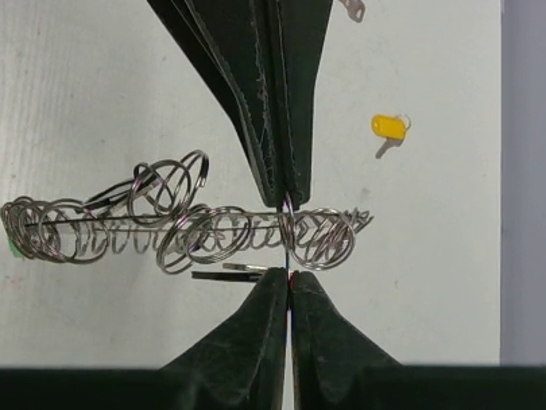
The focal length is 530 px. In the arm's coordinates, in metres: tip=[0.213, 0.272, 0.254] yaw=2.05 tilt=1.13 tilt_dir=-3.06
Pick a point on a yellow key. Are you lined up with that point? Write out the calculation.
Yellow key: at (387, 127)
Going straight down, the gripper lands at: (44, 279)
Gap right in the picture ≈ 0.333 m
Gap up in the picture ≈ 0.164 m
Picture right, in the arm's axes = (cos(yaw), sin(yaw)) = (cos(2.05), sin(2.05)) = (-0.461, 0.887)
Picture up, in the arm's axes = (-sin(yaw), cos(yaw)) = (-0.887, -0.461)
Move = gap right · picture right + gap up · picture up = 0.333 · (-0.461, 0.887) + 0.164 · (-0.887, -0.461) = (-0.299, 0.220) m
Goal = tip + move = (0.213, 0.272) + (-0.299, 0.220) = (-0.086, 0.492) m
Length of the move = √((-0.299)² + 0.220²) = 0.371 m
Lined up (within 0.02 m)? 0.371 ≥ 0.02, so no
